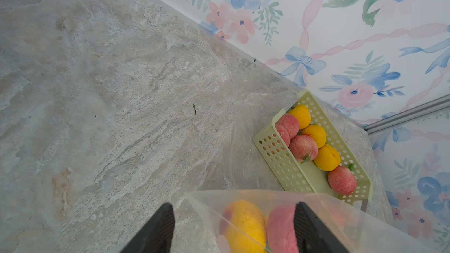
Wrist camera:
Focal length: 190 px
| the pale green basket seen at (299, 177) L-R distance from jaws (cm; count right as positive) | 12.8 |
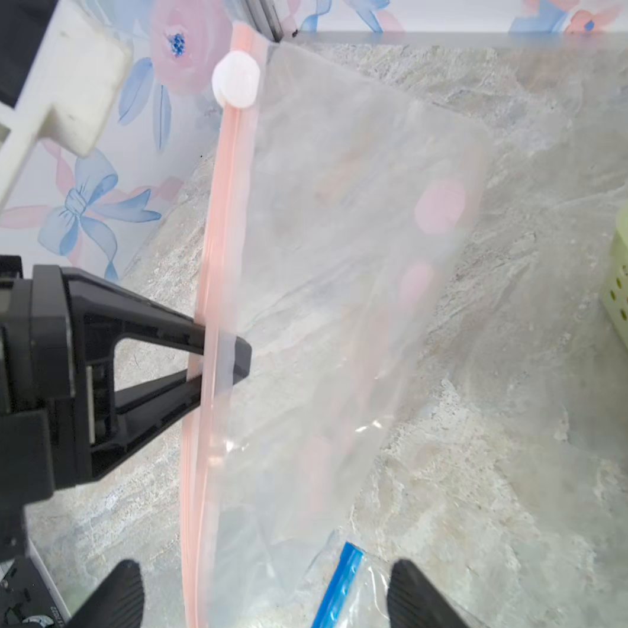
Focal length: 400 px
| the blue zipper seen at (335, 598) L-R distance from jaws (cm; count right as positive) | 5.0 |
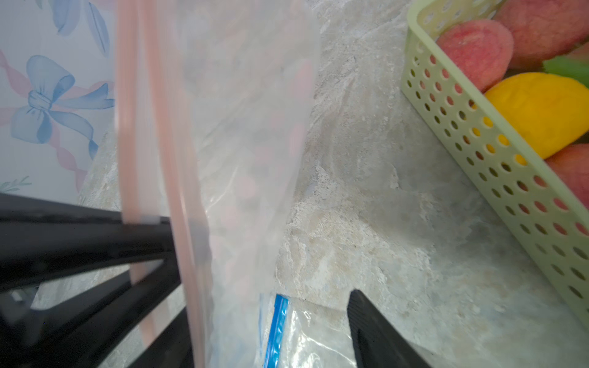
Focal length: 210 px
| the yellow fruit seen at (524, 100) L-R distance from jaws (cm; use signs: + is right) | 17.3 |
